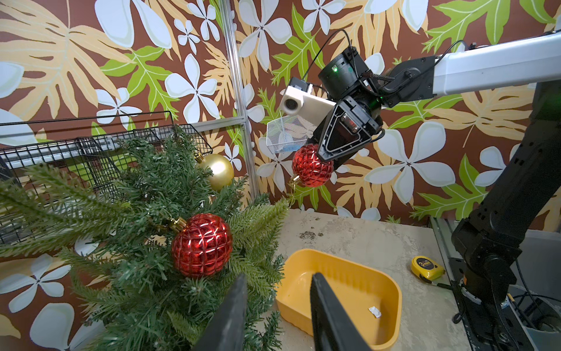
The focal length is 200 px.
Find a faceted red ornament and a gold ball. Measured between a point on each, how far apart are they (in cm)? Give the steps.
Faceted red ornament: pixel (201, 245), depth ≈ 16.8 cm
Gold ball: pixel (215, 161), depth ≈ 27.9 cm
Gap in the image plane ≈ 7.8 cm
Depth gap = 27.9 - 16.8 = 11.1 cm
Total distance = √(gap in the image plane² + depth gap²) = √(7.8² + 11.1²) = 13.6 cm
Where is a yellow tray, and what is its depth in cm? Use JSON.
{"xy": [363, 287], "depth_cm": 45.0}
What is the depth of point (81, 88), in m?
0.433
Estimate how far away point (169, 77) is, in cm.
61.0
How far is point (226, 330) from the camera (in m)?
0.062
